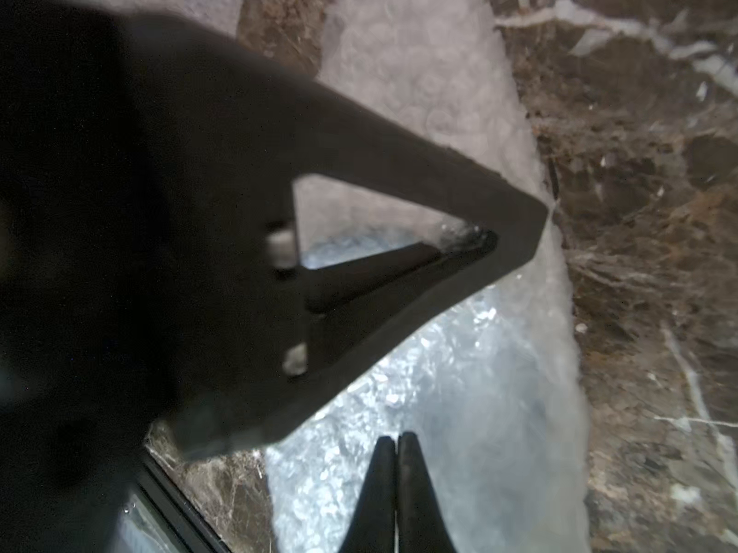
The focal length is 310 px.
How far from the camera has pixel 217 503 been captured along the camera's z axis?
282mm

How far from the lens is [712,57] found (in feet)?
0.31

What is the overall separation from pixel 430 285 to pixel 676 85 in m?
0.12

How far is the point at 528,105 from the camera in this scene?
0.12 metres

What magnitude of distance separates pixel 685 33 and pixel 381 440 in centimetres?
16.2

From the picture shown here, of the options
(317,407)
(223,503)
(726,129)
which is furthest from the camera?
(223,503)

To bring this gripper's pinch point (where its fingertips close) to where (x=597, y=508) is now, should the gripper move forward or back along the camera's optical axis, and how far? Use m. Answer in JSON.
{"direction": "forward", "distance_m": 0.030}

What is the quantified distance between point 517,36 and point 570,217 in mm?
75

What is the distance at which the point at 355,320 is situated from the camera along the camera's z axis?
0.235 ft

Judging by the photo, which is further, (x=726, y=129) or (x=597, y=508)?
(x=597, y=508)

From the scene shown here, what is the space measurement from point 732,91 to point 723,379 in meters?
0.09

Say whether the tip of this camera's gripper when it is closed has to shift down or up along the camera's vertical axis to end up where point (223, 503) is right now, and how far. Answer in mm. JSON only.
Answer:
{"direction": "down", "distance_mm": 131}

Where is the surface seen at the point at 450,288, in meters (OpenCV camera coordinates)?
(0.021, 0.003, 0.075)

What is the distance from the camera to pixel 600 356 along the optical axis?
119 mm

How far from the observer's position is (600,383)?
0.394 feet

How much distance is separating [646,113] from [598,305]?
0.227 feet

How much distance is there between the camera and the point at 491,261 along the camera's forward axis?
76 millimetres

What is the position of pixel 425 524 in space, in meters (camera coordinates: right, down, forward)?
(0.012, 0.046, 0.061)

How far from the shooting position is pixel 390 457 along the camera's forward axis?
0.08 metres

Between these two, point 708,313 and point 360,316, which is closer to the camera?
point 360,316

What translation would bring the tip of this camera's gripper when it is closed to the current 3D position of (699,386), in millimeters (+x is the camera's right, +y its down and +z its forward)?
(113, -12, 8)

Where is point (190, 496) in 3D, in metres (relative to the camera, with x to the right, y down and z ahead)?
(-0.165, 0.191, 0.306)

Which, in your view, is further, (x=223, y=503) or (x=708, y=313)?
(x=223, y=503)

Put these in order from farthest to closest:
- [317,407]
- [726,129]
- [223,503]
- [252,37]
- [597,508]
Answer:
[223,503] > [252,37] > [597,508] > [726,129] > [317,407]

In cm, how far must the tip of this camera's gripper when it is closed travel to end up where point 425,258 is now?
5.7

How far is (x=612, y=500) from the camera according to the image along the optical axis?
122 millimetres

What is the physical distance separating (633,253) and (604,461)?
0.08 meters
